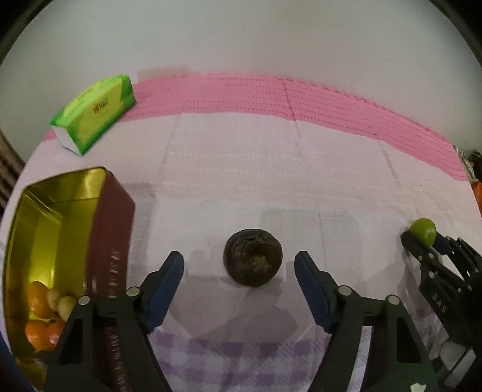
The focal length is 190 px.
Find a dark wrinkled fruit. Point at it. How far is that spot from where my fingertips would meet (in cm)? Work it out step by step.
Where the fingertips would meet: at (239, 253), depth ≈ 13.1 cm
Dark wrinkled fruit: at (253, 257), depth ≈ 11.3 cm
Ahead = object depth - fingertip depth = 11.3 - 13.1 = -1.8 cm
Right of the fingertips ≈ 0.9 cm
Down from the fingertips ≈ -0.3 cm
Total distance = √(ahead² + right² + down²) = √((-1.8)² + 0.9² + (-0.3)²) = 2.0 cm
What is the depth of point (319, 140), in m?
0.20
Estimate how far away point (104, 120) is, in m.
0.20
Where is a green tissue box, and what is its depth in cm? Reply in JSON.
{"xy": [95, 112], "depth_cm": 17.9}
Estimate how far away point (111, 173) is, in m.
0.12
